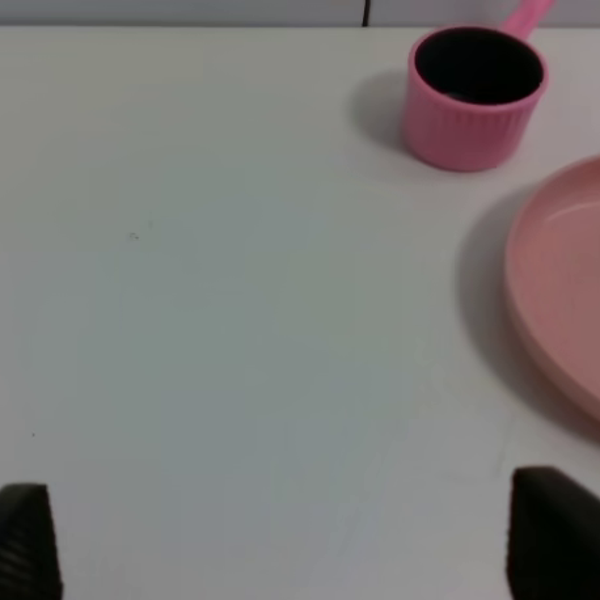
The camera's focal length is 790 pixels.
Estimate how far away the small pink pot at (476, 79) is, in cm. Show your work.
Real size ≈ 10.1 cm
Opposite edges: (470, 170), (479, 26)
Size in pixels = sqrt((479 - 470)^2 + (170 - 26)^2) = 144 px
Depth = focal length * real size / size in pixels = 790 * 10.1 / 144 = 55.4 cm
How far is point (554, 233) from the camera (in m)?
0.50
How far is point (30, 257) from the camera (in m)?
0.47
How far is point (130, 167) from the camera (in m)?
0.53
